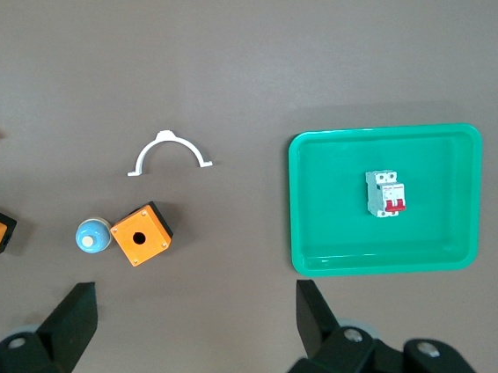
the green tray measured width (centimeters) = 32.8
